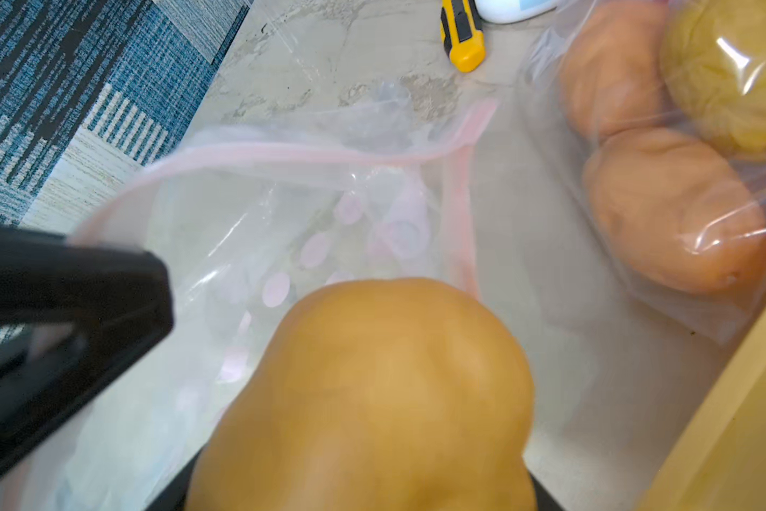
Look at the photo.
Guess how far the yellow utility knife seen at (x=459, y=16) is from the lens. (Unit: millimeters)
342
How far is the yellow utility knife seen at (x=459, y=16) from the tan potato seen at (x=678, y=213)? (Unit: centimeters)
26.8
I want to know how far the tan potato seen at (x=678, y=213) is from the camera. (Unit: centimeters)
16.5
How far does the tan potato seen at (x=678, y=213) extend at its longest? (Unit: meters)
0.089
